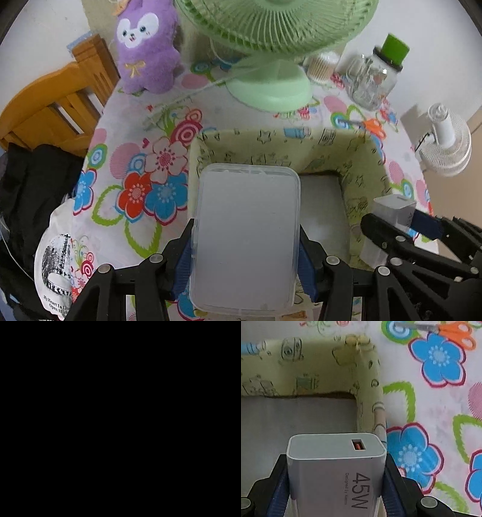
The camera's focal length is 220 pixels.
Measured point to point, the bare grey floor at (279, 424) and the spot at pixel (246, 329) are 16.2 cm apart.
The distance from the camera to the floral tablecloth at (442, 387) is 26.6 cm.
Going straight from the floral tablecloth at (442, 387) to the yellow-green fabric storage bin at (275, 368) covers 19.7 cm.
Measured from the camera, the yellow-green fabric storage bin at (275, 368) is 17.7 cm away.
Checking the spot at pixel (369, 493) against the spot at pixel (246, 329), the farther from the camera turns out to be the spot at pixel (246, 329).
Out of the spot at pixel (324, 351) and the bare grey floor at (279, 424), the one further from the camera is the bare grey floor at (279, 424).
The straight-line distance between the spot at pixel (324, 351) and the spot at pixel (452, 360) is 19.5 cm.
